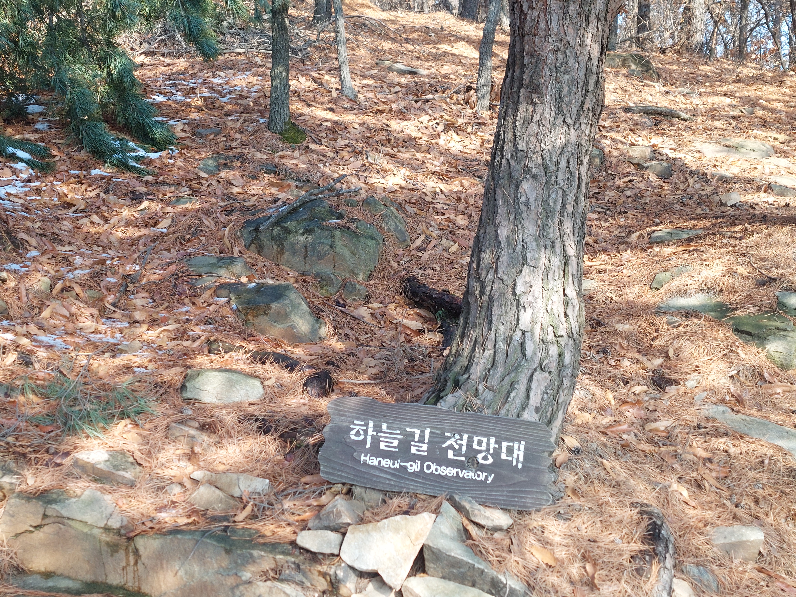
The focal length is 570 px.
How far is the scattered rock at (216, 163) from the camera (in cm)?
485.0
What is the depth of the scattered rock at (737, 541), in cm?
175.2
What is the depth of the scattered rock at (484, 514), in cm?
180.0
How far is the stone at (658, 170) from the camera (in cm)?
470.0
